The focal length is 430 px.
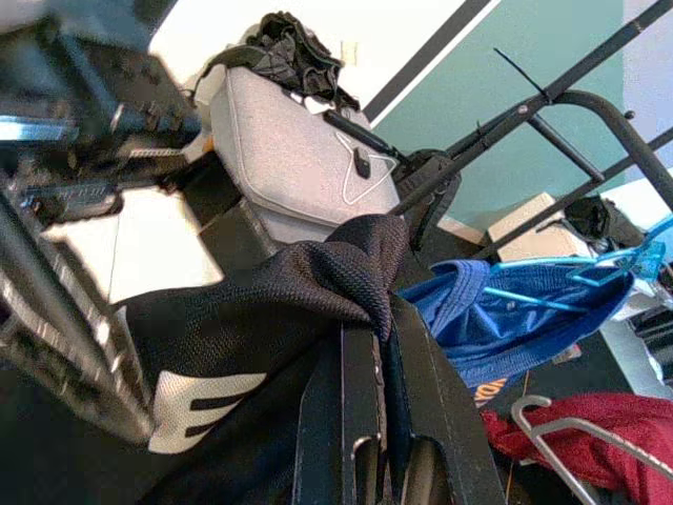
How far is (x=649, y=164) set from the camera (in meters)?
0.438

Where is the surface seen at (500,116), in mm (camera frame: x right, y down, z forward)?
(244, -197, 645)

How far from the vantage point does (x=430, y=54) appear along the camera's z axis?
122.7 centimetres

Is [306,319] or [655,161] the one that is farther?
[655,161]

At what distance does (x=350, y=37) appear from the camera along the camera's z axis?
1.143 meters

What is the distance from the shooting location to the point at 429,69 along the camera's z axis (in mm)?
1276

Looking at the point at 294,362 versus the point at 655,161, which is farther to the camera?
the point at 655,161

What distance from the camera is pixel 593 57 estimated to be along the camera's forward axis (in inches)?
21.67

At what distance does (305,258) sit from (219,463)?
0.060 m

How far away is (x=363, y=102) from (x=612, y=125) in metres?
0.916

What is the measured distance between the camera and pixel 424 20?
114.1 cm

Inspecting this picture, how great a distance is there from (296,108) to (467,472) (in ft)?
3.557

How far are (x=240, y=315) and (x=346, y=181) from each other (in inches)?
38.55

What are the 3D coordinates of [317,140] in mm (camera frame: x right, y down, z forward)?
(-59, -262, 1059)

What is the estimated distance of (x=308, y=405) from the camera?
2.78 inches

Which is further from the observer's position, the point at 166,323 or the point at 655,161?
the point at 655,161

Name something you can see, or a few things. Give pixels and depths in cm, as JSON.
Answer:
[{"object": "black cloth", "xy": [348, 280], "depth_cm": 9.0}]

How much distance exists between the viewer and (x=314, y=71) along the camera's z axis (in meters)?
1.068
